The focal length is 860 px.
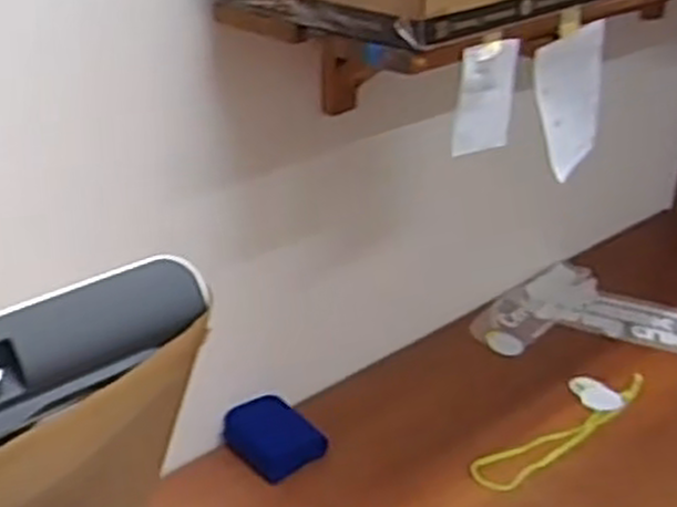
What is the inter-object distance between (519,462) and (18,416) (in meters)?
0.88

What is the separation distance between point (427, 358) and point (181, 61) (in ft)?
2.28

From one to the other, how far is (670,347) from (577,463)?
354 mm

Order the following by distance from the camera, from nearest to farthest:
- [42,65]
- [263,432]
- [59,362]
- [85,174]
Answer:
[59,362]
[42,65]
[85,174]
[263,432]

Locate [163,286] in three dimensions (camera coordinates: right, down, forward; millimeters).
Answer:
(-122, 22, 586)

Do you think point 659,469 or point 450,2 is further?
point 659,469

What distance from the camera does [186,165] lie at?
1.02 meters

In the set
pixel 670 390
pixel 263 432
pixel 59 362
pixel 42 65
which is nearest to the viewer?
pixel 59 362

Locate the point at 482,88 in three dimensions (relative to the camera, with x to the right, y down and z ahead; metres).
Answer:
(0.132, -0.157, 0.820)

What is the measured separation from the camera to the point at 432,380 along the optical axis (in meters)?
1.38

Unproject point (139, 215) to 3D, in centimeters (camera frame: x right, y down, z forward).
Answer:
(-23.3, -4.4, 97.3)

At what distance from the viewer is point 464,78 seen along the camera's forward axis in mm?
794

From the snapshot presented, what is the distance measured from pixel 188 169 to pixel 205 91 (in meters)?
0.10

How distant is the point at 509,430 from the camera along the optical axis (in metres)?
1.32

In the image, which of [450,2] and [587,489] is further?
[587,489]

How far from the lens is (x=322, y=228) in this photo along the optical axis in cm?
132.4

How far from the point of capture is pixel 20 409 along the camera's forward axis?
534 mm

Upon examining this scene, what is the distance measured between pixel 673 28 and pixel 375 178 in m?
0.74

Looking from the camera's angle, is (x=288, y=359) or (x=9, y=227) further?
(x=288, y=359)

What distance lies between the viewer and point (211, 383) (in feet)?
4.05

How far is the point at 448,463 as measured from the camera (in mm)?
1252

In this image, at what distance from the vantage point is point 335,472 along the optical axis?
1.21 meters

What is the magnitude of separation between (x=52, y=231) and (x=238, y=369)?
43.4 cm
